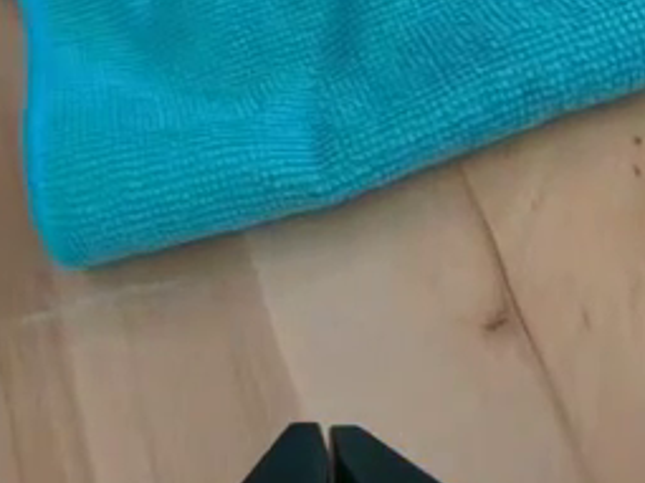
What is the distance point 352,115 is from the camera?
167 mm

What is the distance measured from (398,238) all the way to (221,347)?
1.62 inches

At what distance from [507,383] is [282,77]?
8.1cm

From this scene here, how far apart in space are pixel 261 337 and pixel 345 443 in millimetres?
68

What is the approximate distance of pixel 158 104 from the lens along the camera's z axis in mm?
177

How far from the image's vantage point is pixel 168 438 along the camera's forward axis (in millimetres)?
159

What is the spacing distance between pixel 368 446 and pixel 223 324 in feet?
0.246

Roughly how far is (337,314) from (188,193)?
3.8 centimetres

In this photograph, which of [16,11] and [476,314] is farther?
[16,11]

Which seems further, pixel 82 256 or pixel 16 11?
pixel 16 11

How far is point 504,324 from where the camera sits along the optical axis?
15.3 cm

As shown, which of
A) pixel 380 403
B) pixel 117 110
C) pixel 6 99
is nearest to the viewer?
pixel 380 403

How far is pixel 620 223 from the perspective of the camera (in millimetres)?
156

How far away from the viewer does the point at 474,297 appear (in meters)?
0.156

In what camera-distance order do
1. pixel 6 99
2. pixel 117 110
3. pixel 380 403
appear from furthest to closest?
pixel 6 99, pixel 117 110, pixel 380 403

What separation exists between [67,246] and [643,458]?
11.5cm

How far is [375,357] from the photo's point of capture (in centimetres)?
15.6

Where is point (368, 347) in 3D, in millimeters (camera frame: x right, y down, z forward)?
(8, 20, 157)

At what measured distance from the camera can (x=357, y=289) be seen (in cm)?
16.2

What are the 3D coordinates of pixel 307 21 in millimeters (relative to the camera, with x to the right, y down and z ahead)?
(-4, -48, 188)

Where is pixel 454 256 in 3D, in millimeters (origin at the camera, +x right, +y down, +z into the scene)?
(25, 3, 160)

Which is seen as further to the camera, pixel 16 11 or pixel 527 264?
pixel 16 11

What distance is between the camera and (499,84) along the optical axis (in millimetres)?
159
